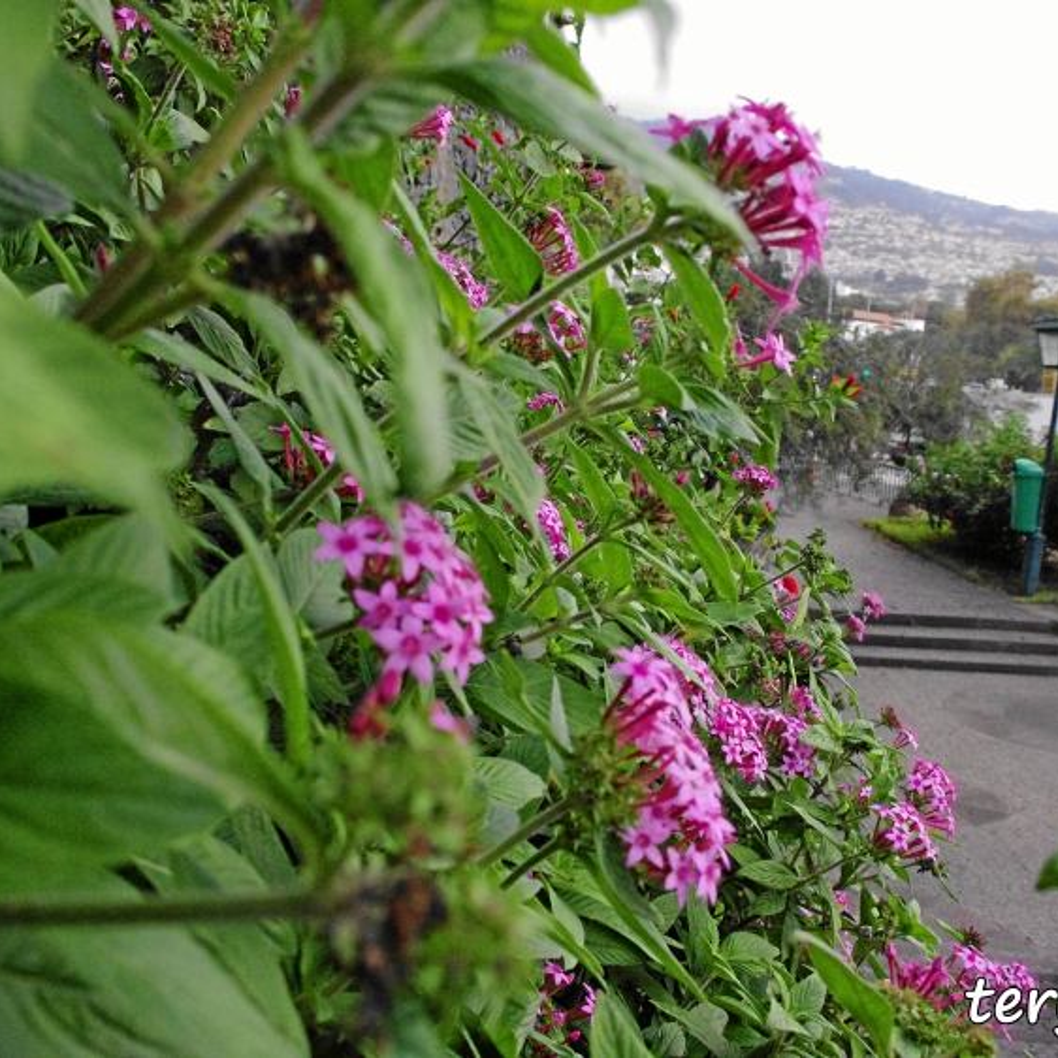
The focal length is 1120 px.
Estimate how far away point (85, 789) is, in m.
0.231
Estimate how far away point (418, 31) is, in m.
0.249
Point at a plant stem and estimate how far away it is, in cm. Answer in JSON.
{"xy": [125, 908], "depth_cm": 23.2}
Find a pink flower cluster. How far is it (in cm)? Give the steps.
Location: (669, 780)
Endpoints: (637, 646), (708, 902)
Apparent span = sqrt((708 - 637)^2 + (902 - 646)^2) = 266 px
Physical span ≈ 7.6 cm
Depth = focal length * physical span / apparent span = 1120 * 7.6 / 266 = 32.0 cm
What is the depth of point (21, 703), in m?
0.231
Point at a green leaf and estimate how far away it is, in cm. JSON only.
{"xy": [53, 757], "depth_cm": 23.1}
